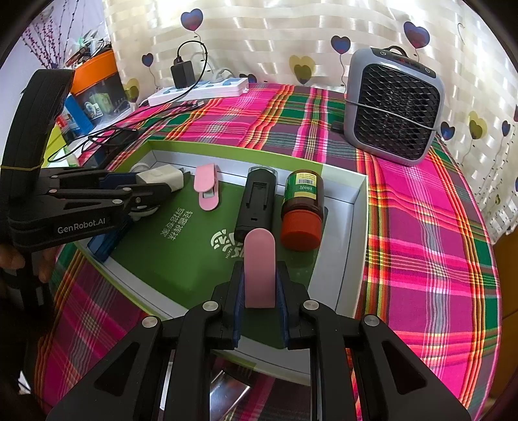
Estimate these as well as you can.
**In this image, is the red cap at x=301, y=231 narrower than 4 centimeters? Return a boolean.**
true

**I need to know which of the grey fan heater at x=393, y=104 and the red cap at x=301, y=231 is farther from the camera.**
The grey fan heater, I'd say.

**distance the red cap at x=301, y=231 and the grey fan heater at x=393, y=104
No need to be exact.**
Somewhere around 17 centimeters.

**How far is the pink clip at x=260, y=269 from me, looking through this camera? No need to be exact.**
Somewhere near 11 centimeters.

